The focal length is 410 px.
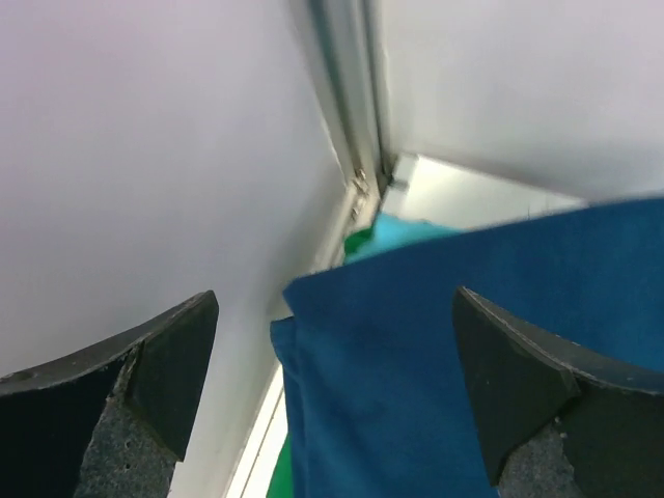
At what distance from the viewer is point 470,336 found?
5.12 inches

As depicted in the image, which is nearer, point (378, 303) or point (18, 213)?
point (18, 213)

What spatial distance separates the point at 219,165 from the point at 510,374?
12.9 cm

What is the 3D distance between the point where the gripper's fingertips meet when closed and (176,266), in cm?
6.4

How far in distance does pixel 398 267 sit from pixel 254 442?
168 mm

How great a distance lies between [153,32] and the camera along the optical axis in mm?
113

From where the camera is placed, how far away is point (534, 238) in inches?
8.11

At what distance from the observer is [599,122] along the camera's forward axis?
20.7cm

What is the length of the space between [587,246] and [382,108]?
143 mm

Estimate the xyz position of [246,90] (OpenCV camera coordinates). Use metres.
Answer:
(-0.037, -0.065, 0.165)

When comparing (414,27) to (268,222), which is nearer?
(414,27)

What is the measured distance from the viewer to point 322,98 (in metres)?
0.23

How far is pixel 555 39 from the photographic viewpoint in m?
0.17

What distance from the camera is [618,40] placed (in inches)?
6.34

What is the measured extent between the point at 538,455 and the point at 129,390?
8.9 centimetres

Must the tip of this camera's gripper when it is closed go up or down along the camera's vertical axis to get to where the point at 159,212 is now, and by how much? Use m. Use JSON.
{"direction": "up", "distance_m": 0.032}

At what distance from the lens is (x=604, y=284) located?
20.0cm

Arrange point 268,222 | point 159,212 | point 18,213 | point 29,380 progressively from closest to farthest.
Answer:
1. point 29,380
2. point 18,213
3. point 159,212
4. point 268,222

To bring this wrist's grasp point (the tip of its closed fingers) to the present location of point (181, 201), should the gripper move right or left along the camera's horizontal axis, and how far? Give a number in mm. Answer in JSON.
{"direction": "left", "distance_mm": 56}

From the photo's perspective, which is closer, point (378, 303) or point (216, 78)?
point (216, 78)

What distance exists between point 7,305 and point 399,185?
9.58 inches

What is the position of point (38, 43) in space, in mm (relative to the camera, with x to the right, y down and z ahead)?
(-65, -45, 87)

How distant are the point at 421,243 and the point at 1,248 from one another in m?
0.17

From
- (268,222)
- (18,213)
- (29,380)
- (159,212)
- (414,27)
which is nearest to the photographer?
(29,380)

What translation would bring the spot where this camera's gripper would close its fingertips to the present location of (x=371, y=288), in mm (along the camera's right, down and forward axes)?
(20, 2, 69)

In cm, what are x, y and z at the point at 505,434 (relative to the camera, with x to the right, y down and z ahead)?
(4.3, 4.7, 10.3)

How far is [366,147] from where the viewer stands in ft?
0.93
